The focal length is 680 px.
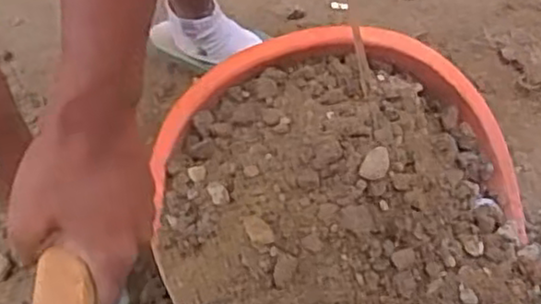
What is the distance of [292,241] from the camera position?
0.75 meters

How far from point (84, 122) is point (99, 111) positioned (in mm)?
10

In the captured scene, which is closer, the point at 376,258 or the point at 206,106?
the point at 376,258

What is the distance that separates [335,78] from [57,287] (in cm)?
50.1

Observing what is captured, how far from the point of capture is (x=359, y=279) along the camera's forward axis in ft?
2.47

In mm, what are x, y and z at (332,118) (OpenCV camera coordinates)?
(72, -39, 785)

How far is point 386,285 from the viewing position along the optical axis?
0.76 meters

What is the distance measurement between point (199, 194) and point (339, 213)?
16.7 centimetres

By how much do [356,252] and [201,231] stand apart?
6.96 inches

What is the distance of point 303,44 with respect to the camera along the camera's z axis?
2.728ft

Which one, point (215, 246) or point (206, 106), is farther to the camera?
point (206, 106)

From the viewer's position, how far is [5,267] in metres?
0.93

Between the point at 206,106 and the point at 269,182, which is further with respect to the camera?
the point at 206,106

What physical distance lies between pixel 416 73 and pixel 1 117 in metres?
0.47

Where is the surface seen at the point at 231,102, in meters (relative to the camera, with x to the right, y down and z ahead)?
(-0.045, -0.060, 0.857)

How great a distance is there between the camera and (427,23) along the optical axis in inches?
43.10

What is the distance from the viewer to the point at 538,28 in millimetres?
1059

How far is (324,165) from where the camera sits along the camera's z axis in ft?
2.48

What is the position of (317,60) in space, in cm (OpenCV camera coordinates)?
(6.1, -11.6, 87.4)

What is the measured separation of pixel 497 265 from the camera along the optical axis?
2.618ft

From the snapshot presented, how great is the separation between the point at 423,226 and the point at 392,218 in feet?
0.15
